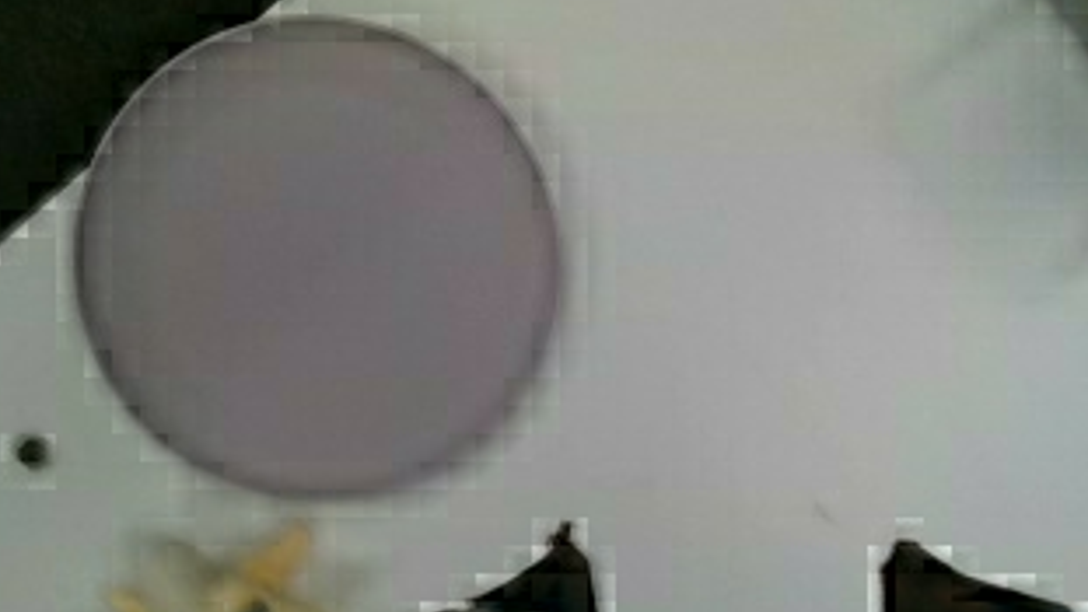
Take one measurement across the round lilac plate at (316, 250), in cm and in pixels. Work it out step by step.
True span ~ 23.4 cm
Edges: (75, 255), (557, 255)
Apparent span = 557 - 75 = 482 px
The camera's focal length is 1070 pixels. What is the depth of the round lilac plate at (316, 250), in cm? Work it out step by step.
Depth = focal length * true span / apparent span = 1070 * 23.4 / 482 = 51.9 cm
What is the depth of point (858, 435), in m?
0.540
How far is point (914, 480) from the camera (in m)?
0.538
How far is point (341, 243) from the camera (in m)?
0.519
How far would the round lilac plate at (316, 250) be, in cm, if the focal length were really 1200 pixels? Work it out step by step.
Depth = focal length * true span / apparent span = 1200 * 23.4 / 482 = 58.3 cm
